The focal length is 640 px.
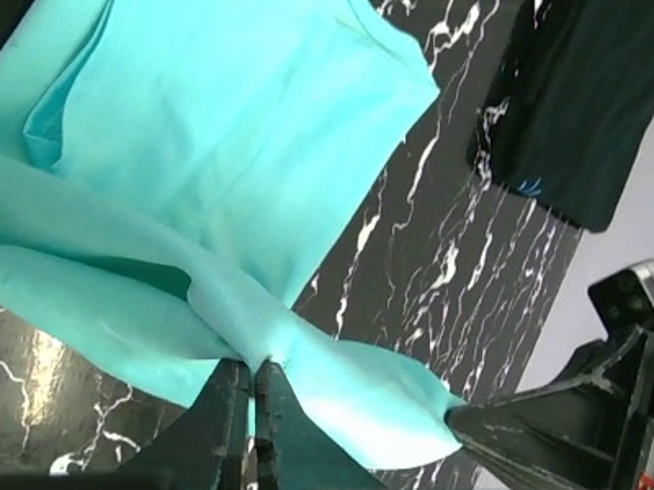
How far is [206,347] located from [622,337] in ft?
0.893

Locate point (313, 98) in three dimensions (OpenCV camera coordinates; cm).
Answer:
(-0.8, -7.9, 35.5)

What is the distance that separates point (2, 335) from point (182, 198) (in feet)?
0.348

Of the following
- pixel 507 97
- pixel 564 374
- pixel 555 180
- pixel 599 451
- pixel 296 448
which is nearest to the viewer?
pixel 296 448

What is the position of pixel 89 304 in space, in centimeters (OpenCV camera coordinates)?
(-6.8, 1.7, 17.6)

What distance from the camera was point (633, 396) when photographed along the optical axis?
1.086 ft

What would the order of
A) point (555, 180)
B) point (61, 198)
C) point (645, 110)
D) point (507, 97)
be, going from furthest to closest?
point (645, 110), point (555, 180), point (507, 97), point (61, 198)

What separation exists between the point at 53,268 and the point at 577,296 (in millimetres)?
681

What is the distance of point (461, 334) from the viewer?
23.85 inches

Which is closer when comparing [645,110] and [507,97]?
[507,97]

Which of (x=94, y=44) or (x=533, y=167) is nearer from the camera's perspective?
(x=94, y=44)

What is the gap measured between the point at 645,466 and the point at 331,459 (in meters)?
0.279

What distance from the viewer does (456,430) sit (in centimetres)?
31.0

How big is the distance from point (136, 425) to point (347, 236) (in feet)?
0.600

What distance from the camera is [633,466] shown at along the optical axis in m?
0.307

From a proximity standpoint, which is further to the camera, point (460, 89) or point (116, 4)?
point (460, 89)

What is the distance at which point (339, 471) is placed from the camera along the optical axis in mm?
81

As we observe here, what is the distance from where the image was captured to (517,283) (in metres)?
0.657

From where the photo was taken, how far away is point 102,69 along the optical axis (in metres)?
0.265

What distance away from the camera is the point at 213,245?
337 mm

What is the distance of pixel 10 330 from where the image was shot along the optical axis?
27.5cm

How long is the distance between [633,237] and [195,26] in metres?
0.612

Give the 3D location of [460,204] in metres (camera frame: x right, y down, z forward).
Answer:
(0.105, -0.031, 0.526)
